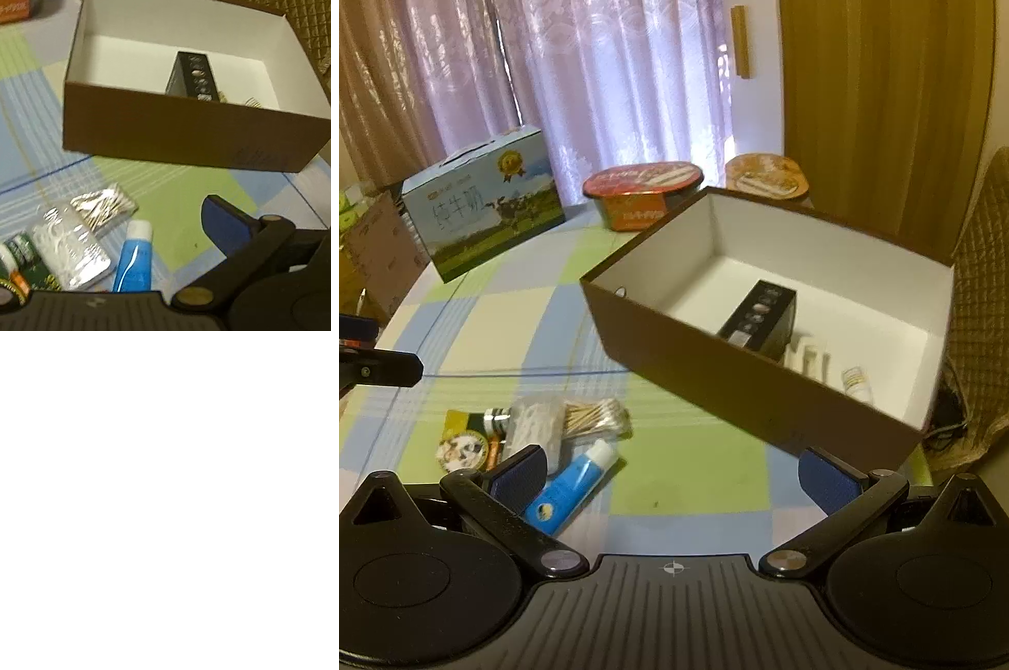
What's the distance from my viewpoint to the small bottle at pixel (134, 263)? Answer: About 0.337 m from the camera.
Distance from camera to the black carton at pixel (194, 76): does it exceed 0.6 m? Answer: nope
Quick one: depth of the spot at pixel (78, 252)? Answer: It's about 0.316 m away.
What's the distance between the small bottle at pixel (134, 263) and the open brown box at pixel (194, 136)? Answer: The distance is about 0.157 m.
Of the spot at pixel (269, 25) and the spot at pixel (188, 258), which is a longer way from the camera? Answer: It's the spot at pixel (269, 25).
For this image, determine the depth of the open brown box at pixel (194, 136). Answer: Estimated at 0.393 m.
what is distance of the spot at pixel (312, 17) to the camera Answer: The camera is 0.795 m from the spot at pixel (312, 17).
